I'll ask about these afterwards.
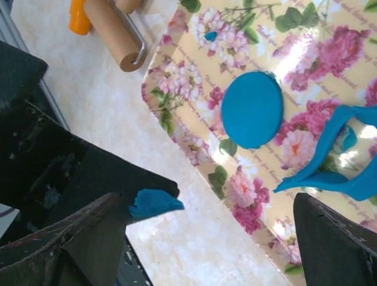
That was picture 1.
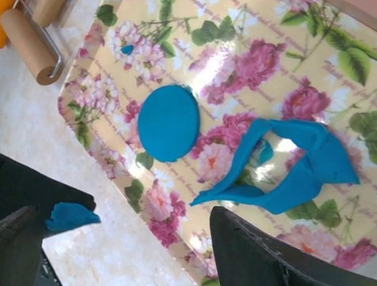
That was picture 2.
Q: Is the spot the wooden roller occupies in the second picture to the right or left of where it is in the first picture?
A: left
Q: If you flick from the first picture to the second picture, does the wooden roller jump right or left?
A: left
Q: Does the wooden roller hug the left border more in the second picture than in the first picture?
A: yes
